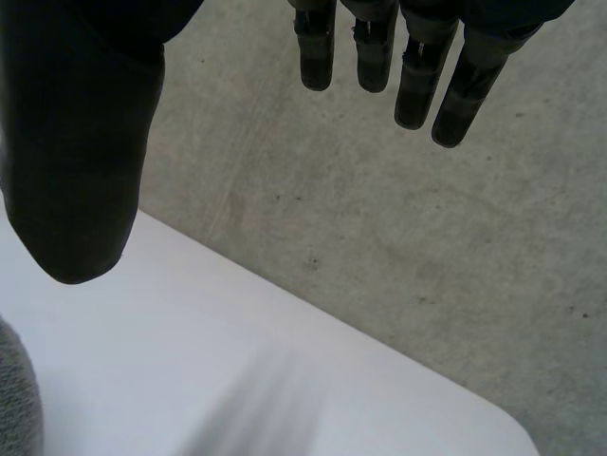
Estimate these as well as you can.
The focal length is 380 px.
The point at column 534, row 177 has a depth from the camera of 59 cm.
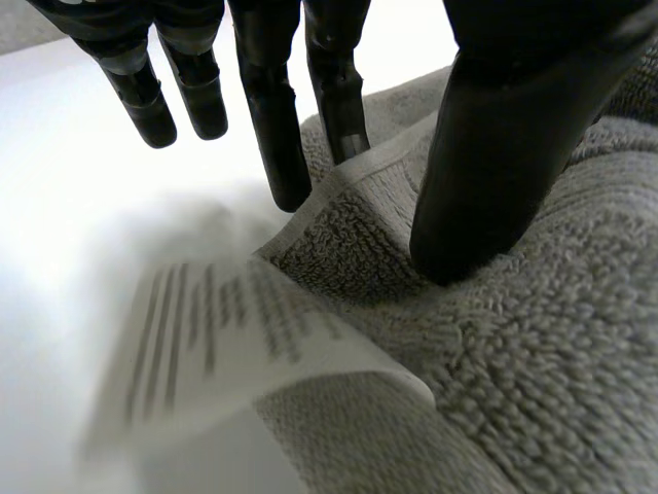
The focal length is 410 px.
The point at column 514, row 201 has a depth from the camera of 8 cm.
